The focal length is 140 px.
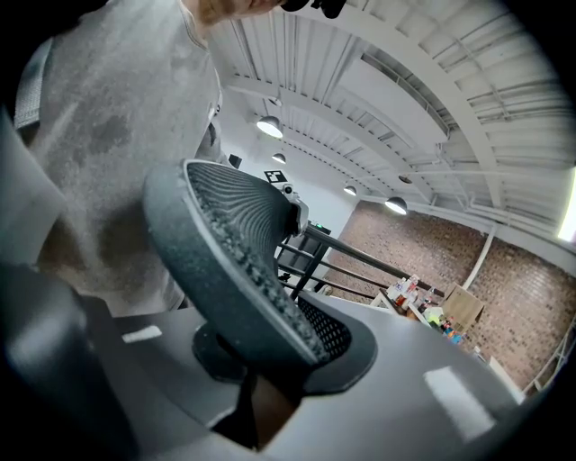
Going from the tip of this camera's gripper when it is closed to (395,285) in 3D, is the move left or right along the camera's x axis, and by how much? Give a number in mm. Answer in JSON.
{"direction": "right", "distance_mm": 979}

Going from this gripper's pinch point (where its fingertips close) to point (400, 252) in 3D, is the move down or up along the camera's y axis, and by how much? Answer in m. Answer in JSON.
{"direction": "down", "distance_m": 0.658}

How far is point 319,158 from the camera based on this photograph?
562.5cm

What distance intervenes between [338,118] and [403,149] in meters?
1.439

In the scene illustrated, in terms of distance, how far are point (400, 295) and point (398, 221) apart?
375.3 cm

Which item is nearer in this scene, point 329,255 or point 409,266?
point 409,266

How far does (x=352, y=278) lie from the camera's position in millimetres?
4615

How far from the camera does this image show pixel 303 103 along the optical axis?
6.735 ft

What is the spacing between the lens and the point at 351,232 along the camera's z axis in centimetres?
601.6

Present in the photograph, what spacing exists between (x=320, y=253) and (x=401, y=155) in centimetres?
295.3

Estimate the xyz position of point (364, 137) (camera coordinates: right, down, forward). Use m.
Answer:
(1.474, -1.794, 2.210)

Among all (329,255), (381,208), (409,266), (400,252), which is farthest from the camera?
(329,255)

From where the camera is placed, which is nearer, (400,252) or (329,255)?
(400,252)

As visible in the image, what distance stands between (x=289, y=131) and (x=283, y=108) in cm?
112.3

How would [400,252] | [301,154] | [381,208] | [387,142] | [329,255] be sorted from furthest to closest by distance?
[329,255]
[301,154]
[381,208]
[400,252]
[387,142]

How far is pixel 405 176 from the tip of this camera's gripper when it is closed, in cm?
322.8

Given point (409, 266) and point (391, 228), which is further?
point (391, 228)

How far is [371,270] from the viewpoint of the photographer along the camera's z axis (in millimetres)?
3959

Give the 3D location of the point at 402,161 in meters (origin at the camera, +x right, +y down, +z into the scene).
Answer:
(2.478, -1.446, 2.295)

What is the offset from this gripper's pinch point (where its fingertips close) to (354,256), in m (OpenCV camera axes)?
(0.582, 0.205, 1.029)

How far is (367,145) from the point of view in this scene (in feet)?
7.393

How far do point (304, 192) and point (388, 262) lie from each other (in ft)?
14.600

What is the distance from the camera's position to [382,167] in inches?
126.62

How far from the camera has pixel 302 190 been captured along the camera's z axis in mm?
6180

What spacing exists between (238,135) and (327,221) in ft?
17.440

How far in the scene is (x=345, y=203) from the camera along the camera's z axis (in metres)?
6.339

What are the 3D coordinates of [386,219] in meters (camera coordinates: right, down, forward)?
(3.431, -0.289, 4.223)
